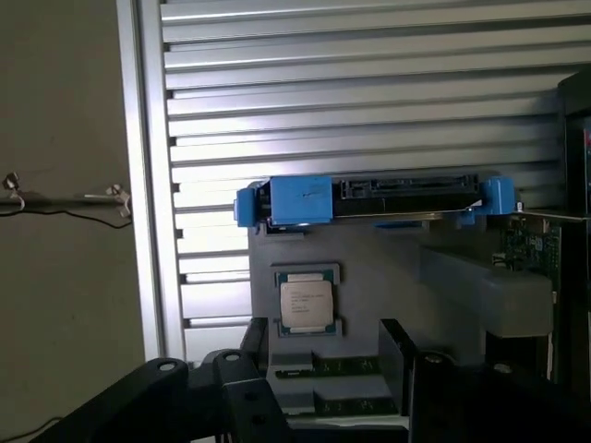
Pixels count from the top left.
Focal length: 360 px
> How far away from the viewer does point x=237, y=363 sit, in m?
0.100 m
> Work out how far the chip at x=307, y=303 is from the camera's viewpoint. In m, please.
0.295 m
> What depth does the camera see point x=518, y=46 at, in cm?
30.2 cm
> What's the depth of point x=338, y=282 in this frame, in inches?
11.7 in
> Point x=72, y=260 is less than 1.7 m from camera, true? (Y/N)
Y
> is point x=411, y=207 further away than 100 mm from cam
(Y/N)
Y
